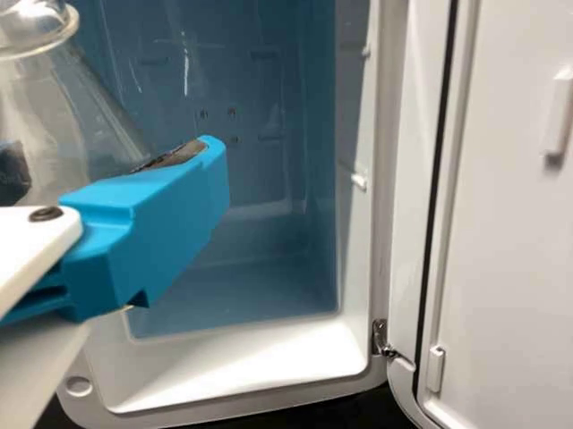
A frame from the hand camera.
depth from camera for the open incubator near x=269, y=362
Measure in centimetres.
32.6

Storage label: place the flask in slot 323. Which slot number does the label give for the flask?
Slot 323

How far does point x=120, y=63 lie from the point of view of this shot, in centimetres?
35.3

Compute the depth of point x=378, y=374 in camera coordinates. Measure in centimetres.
31.0

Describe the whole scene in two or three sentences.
A clear glass flask is on the left, next to a blue and white gripper that reaches in from the left edge. Behind them is a small white cabinet, like a mini fridge or incubator, with a blue-looking interior that appears empty. Its white door is swung open to the right.

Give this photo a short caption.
Gripper and glass flask at an open cabinet

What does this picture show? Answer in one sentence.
It shows a blue and white gripper and a clear glass flask in front of an open white cabinet with a blue-looking interior.

